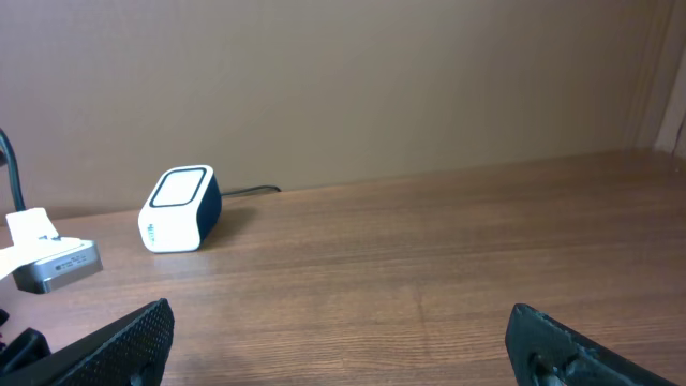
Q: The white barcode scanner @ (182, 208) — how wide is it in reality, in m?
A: ~0.113 meters
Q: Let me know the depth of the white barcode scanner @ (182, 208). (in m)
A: ~0.482 meters
